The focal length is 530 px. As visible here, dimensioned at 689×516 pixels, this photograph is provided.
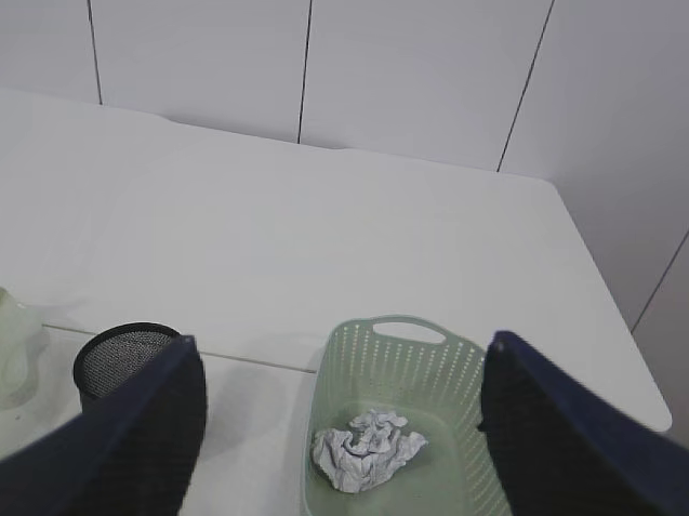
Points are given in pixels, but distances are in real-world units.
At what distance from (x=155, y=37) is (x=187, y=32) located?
65 millimetres

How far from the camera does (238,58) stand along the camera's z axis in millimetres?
968

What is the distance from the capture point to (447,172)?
1.005 meters

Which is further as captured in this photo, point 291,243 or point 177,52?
point 177,52

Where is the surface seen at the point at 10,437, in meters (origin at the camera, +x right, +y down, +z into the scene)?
(-0.282, 0.151, 0.459)

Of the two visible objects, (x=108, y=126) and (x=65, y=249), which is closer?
(x=65, y=249)

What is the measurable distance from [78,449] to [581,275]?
793 millimetres

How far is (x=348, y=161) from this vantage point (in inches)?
39.19

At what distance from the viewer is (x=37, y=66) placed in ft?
3.427

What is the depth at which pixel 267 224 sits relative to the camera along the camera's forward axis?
78.5 centimetres

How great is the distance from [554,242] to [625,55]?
1.113 ft

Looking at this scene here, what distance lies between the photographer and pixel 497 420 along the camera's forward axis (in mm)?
111

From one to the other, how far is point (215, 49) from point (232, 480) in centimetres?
77.9

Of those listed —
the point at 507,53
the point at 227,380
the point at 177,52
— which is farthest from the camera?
the point at 177,52

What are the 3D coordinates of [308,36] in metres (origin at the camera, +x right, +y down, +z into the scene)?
(-0.063, -0.391, 0.925)

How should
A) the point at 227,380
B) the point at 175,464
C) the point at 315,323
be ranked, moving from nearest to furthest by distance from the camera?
the point at 175,464 → the point at 227,380 → the point at 315,323

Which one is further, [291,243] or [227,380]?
[291,243]

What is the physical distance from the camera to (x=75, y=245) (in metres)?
0.692

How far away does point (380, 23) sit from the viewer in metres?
0.894

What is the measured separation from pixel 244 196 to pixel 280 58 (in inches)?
11.36

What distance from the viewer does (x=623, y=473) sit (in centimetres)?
6.9

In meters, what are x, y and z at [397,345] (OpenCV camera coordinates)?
(0.050, 0.083, 0.509)

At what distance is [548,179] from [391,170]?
30.7cm
